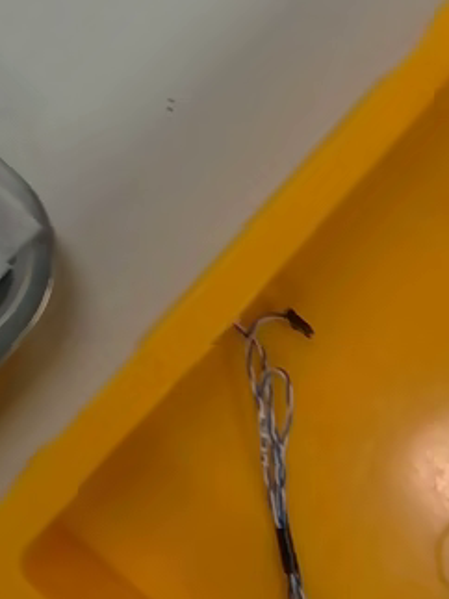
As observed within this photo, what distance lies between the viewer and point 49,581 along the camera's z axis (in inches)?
9.20

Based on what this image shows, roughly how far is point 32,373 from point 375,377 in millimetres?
139

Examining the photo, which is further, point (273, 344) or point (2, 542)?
point (273, 344)

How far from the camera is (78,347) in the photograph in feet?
0.936

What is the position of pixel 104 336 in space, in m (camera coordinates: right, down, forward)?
(-0.048, 0.015, 0.287)

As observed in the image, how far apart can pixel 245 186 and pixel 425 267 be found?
81 mm

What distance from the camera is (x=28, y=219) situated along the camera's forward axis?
0.810ft

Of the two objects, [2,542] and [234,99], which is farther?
[234,99]

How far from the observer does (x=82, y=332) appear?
0.937ft

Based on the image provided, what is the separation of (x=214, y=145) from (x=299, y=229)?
7.7cm

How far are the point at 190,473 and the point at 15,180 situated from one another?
0.132 meters

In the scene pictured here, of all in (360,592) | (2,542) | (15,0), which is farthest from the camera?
(360,592)

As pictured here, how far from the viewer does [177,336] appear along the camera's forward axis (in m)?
0.226

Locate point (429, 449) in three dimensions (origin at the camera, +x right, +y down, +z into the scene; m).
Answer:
(0.084, 0.063, 0.310)

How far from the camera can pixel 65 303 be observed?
0.933 ft

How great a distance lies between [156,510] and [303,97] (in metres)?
0.176

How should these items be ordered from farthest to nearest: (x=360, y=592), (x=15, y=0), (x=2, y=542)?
(x=360, y=592) → (x=15, y=0) → (x=2, y=542)

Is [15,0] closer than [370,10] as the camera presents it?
Yes

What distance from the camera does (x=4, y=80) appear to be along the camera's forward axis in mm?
279

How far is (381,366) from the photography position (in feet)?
1.003

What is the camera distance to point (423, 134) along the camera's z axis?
12.21 inches

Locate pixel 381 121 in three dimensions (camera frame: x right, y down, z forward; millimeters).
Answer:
(48, -55, 239)

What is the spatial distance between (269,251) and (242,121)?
8.6 centimetres
